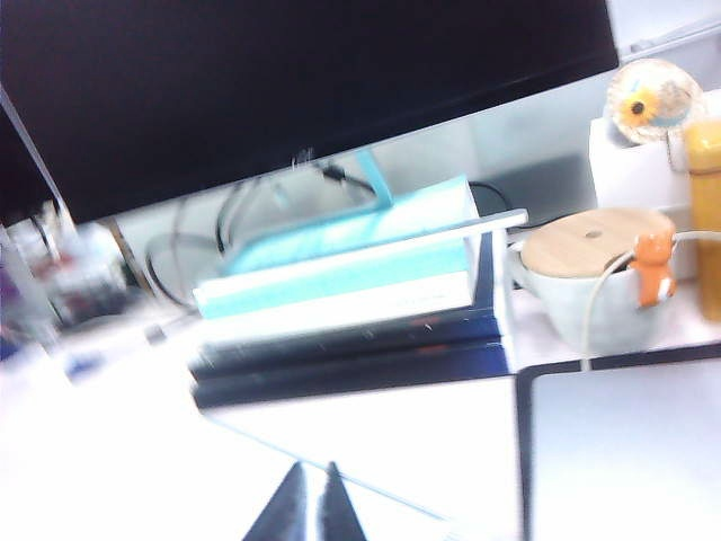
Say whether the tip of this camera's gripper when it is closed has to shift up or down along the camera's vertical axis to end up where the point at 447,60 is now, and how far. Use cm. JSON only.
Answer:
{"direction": "up", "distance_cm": 20.3}

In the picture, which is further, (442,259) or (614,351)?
(442,259)

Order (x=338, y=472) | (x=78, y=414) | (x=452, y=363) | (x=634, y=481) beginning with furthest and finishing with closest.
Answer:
(x=78, y=414) → (x=452, y=363) → (x=338, y=472) → (x=634, y=481)

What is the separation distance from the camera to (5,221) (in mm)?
858

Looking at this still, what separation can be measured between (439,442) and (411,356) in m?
0.077

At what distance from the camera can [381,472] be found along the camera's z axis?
0.342m

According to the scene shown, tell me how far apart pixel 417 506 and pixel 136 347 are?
1.649ft

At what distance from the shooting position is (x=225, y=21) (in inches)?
16.76

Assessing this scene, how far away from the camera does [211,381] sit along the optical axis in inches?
18.63

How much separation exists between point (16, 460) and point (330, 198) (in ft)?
1.379

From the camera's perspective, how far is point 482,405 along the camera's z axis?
1.219 ft

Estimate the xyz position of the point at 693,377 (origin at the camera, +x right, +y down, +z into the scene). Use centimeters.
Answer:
(18.9, 6.2, 29.8)

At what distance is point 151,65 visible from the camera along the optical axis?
0.452 metres

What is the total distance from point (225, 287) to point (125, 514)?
0.648 ft

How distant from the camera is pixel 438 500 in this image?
30.8 centimetres

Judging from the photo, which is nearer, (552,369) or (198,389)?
(552,369)

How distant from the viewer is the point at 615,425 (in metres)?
0.284

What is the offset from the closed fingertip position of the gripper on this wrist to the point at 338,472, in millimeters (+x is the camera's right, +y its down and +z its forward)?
(-10, 100, 250)

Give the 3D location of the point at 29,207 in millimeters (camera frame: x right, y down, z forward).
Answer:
(-577, -104, 881)

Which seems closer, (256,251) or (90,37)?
(90,37)

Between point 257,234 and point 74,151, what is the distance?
0.211m

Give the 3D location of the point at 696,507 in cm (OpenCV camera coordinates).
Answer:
(14.7, 10.6, 22.8)

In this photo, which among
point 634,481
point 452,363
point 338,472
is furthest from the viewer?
point 452,363

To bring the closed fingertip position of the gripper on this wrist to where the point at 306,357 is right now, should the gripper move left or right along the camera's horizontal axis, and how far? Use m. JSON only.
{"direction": "left", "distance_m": 0.043}

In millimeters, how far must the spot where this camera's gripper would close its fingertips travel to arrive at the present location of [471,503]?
236

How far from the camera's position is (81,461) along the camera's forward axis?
46.6 centimetres

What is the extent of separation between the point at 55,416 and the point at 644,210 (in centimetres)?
61.8
